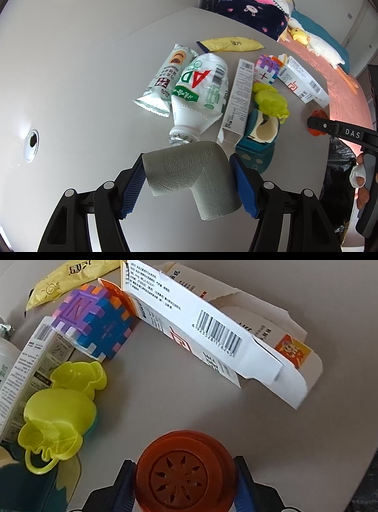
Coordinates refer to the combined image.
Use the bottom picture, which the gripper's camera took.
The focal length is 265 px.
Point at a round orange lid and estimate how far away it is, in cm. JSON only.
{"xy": [186, 486], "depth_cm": 9.7}
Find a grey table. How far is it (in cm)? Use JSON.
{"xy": [335, 291], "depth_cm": 15.8}
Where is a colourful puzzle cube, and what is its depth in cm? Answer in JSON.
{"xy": [97, 322], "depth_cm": 15.5}
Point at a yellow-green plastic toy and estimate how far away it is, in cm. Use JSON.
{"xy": [58, 416], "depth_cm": 14.1}
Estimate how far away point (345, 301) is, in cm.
15.4
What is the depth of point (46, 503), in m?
0.157
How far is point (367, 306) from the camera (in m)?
0.148
